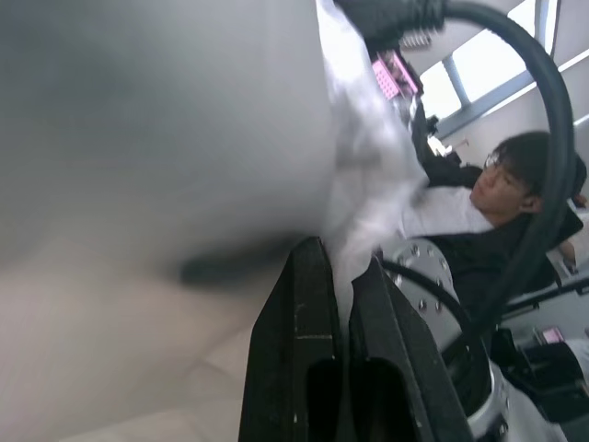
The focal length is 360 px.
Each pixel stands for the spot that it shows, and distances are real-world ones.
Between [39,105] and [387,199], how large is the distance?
7.9cm

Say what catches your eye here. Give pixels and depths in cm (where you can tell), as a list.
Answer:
- bunched white fabric (367, 211): 8.2 cm
- person (516, 185)

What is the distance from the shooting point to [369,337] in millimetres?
62

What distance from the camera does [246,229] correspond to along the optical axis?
83 millimetres

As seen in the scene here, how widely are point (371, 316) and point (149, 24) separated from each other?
0.240 feet

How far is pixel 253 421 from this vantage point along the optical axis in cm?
5.4

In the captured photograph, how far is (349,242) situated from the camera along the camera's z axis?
76 millimetres

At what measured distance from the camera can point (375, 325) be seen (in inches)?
2.49

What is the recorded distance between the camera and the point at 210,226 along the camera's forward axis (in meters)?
0.080

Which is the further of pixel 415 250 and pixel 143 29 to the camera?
pixel 415 250

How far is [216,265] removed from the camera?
0.285 feet

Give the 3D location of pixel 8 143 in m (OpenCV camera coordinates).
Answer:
(-0.063, -0.017, 0.079)

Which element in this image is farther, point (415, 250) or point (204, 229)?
point (415, 250)

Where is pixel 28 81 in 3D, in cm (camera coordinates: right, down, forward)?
(-5.5, -2.9, 7.3)

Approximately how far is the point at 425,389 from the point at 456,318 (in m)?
0.131

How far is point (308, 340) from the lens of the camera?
60 mm

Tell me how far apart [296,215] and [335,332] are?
0.029m

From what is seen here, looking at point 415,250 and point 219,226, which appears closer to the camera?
point 219,226
